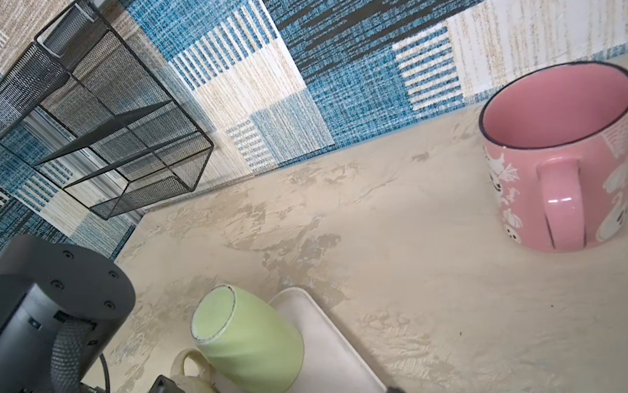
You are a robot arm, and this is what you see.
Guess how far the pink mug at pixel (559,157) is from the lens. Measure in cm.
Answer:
23.5
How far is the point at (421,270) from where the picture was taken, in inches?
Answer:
13.8
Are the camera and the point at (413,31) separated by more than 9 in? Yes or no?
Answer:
Yes.
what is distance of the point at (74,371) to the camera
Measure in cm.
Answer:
15.0
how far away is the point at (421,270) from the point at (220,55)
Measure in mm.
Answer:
445
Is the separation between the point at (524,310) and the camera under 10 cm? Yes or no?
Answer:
No.
